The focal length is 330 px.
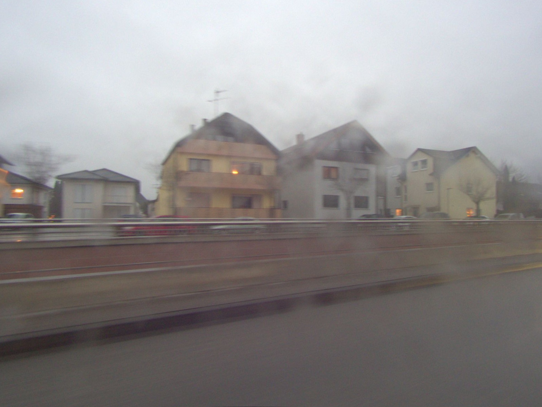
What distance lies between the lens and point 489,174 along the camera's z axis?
145 ft

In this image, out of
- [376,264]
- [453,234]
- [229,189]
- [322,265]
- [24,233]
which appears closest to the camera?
[24,233]

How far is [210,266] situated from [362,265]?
8.57 m

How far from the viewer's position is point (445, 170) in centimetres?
4065

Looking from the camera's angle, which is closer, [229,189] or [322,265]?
[322,265]

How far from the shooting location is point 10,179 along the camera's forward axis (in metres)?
45.8

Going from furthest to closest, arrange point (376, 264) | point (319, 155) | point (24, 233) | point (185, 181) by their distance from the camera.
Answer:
point (319, 155)
point (185, 181)
point (376, 264)
point (24, 233)

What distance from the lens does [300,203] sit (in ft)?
114

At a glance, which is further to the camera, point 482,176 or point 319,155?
point 482,176

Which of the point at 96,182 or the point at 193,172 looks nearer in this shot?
the point at 193,172

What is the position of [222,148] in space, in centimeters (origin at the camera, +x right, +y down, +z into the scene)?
(-420, -452, 2847)

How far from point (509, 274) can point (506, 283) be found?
1183 millimetres

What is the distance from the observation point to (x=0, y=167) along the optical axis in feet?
112

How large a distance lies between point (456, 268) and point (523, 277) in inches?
56.1

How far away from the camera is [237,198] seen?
29967 millimetres

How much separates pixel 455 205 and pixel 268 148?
25227 millimetres

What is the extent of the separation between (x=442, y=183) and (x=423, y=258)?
36094 millimetres

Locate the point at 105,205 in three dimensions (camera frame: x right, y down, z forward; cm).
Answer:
(-2280, 24, 4478)

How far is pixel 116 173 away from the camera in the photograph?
153ft

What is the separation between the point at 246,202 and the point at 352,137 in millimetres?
13125

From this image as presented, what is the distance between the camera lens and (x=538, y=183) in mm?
35765

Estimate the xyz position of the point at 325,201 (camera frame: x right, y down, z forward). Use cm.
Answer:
(536, -15, 3328)

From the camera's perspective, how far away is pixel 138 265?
1248 cm
